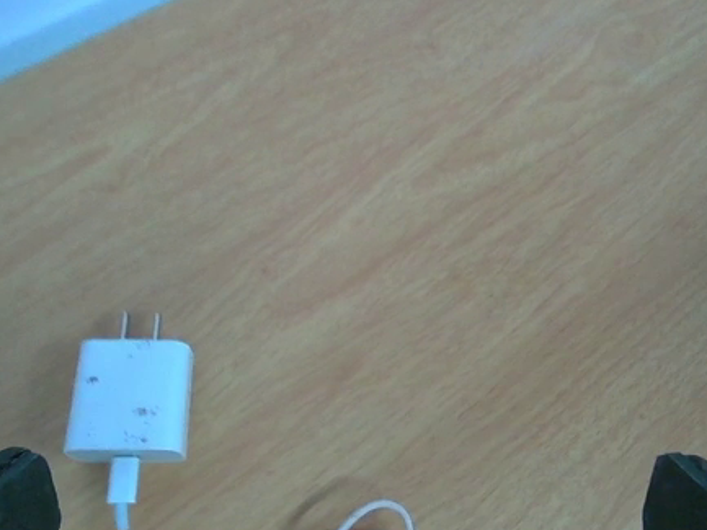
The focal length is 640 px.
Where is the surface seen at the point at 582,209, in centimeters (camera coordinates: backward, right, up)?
(-32.2, 11.5, 2.8)

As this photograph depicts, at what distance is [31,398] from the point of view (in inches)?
10.09

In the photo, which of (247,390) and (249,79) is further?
(249,79)

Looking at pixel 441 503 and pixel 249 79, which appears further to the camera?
pixel 249 79

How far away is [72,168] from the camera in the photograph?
30.5 cm

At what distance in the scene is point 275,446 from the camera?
0.258 meters

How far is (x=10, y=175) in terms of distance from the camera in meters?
0.300

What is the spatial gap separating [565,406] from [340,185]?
0.146m

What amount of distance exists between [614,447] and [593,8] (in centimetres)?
26.3

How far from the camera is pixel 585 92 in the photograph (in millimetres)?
357

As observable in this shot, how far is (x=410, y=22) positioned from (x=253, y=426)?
24.4cm

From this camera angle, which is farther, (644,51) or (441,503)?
(644,51)

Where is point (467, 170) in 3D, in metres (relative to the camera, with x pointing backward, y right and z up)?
(-0.326, 0.058, 0.048)

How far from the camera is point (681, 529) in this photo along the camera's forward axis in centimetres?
8.5

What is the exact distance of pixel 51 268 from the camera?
0.923ft

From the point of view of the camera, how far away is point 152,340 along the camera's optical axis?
0.268 meters

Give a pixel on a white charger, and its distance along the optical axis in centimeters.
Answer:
(131, 398), 23.4 centimeters
